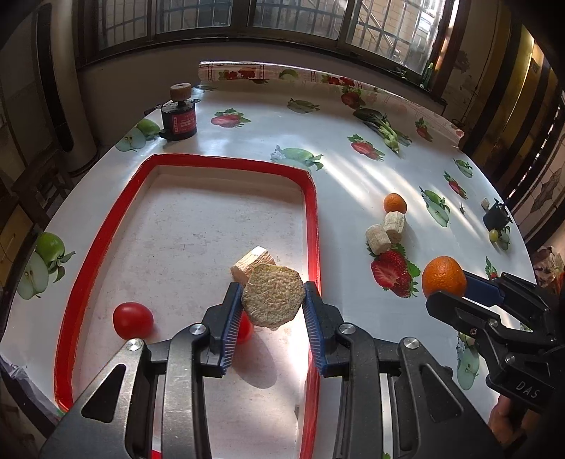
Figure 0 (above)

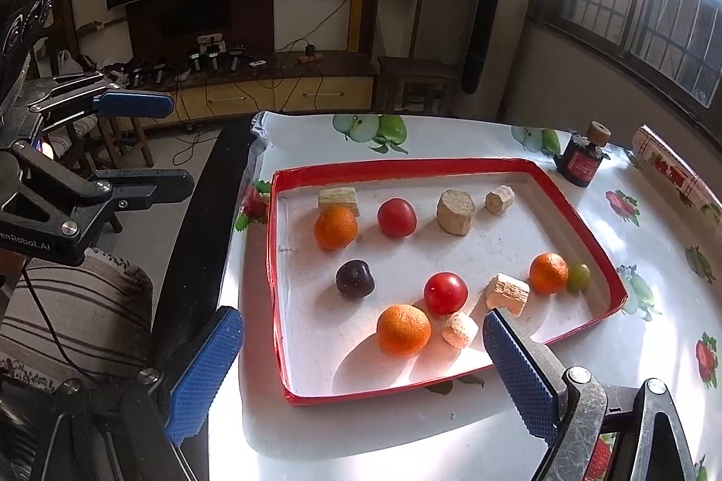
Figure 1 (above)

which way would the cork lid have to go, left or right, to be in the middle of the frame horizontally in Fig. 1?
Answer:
left
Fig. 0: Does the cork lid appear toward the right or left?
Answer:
left
